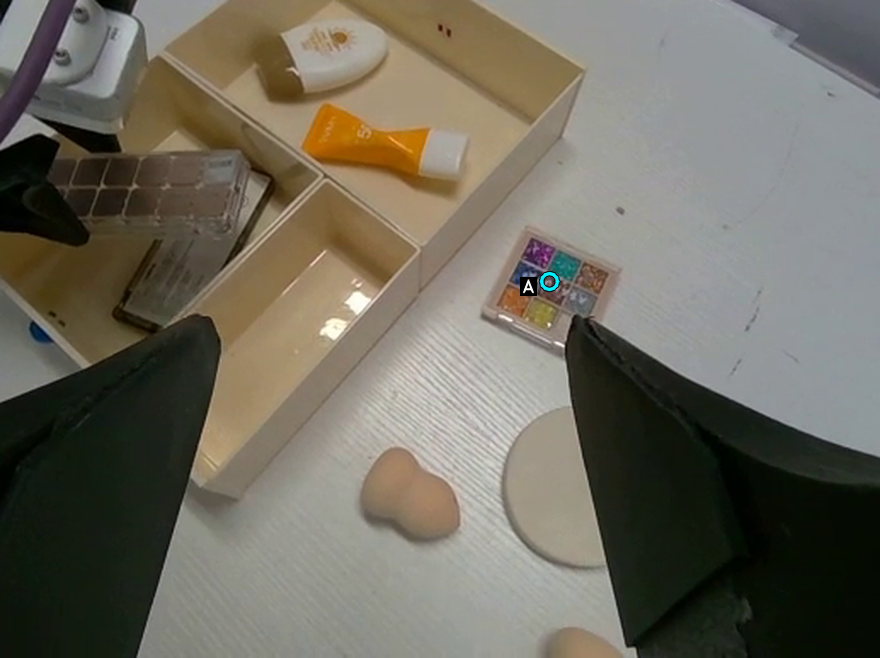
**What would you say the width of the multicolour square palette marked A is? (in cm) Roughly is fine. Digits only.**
6

